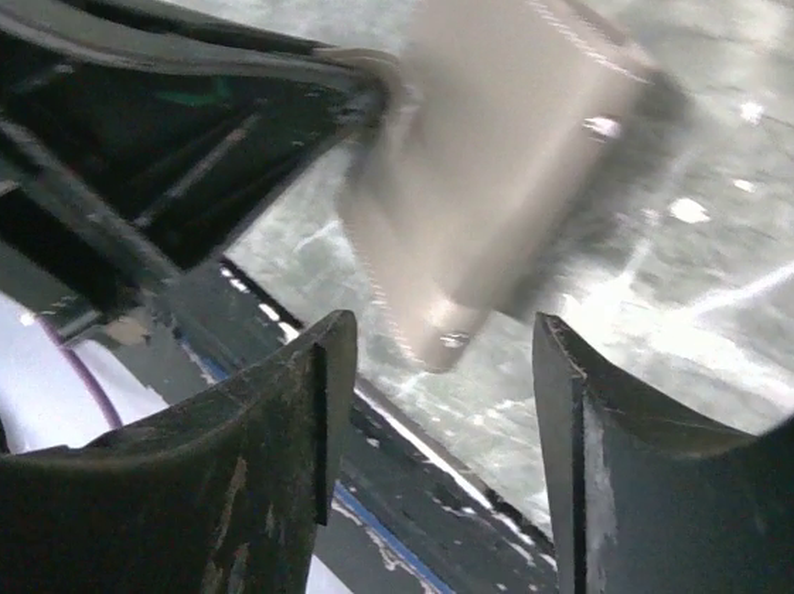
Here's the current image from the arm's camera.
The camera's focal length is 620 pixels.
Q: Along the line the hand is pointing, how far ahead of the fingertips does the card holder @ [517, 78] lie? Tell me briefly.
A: Something like 4.1 cm.
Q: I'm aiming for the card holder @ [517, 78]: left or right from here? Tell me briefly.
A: The answer is right.
